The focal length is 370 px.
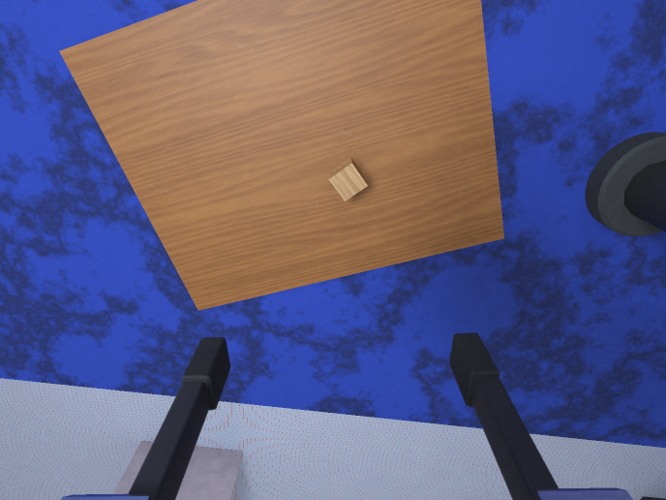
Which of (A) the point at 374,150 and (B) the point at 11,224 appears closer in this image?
(A) the point at 374,150

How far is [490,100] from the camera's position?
0.30m

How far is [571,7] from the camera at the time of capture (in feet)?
0.91

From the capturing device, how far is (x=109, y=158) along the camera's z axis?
338 millimetres

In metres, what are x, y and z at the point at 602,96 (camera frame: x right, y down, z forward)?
(0.224, -0.128, 0.303)

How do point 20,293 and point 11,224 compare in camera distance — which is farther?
point 20,293

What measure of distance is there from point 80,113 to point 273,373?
334 mm

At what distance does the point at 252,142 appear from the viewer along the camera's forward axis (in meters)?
0.33

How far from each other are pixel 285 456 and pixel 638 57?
1.70 meters

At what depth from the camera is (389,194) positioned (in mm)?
343

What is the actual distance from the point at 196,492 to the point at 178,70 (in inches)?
61.52

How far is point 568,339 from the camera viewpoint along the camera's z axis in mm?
415

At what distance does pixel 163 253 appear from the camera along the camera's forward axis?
38.0 cm

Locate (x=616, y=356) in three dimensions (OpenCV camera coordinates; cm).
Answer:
(32.7, 12.2, 42.4)

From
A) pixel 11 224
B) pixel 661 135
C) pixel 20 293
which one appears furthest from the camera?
pixel 20 293

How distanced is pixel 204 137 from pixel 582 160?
0.34m

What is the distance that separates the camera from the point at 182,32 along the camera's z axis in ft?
0.95
